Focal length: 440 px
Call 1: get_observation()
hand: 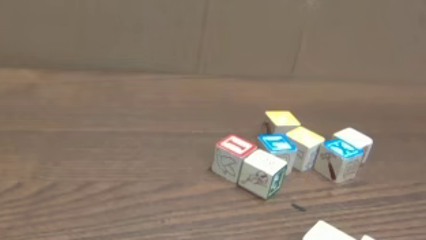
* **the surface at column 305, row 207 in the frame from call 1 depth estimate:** 0.410 m.
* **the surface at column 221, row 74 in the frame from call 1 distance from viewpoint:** 0.655 m.
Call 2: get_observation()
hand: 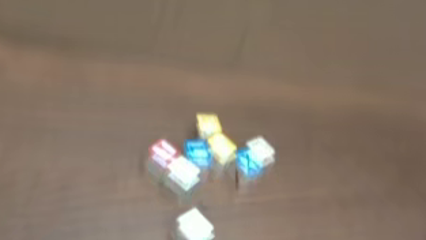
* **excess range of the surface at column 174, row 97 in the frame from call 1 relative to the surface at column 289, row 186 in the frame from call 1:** 0.130 m.
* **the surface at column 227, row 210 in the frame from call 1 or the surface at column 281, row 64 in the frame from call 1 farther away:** The surface at column 281, row 64 in the frame from call 1.
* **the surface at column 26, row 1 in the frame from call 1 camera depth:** 0.542 m.
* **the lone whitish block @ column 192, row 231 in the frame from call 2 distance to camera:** 0.455 m.
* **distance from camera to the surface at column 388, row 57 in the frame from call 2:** 0.817 m.
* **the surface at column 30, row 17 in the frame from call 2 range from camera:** 0.621 m.
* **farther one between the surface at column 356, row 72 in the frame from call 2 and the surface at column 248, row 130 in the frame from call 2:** The surface at column 356, row 72 in the frame from call 2.
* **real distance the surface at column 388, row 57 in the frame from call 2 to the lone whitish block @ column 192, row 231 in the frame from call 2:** 0.532 m.
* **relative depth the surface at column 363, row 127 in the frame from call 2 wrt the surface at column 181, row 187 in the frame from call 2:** 0.242 m.
